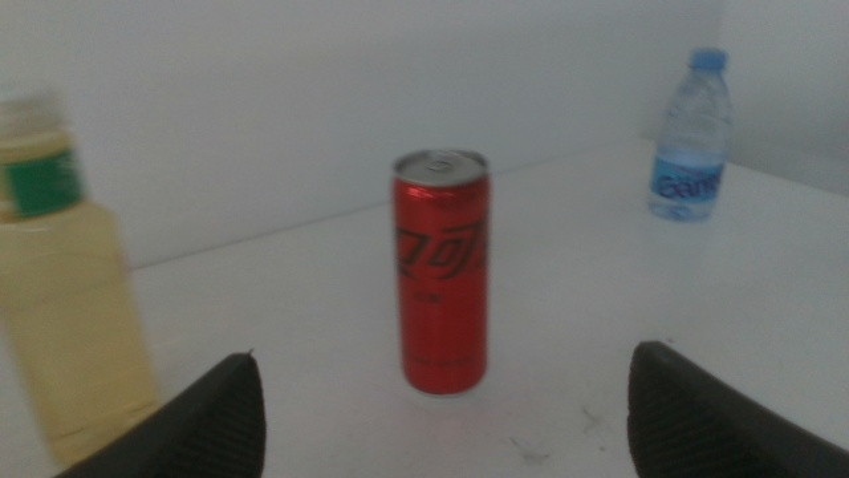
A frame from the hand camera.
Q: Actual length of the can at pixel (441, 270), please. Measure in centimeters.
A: 14.5 centimeters
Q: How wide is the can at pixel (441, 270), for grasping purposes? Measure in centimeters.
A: 5.1 centimeters
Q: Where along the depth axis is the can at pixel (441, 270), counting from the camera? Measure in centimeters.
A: 32.2 centimeters
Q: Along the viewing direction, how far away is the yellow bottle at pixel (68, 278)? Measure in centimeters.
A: 29.2 centimeters
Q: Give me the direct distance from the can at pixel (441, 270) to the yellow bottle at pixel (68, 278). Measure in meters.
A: 0.183 meters
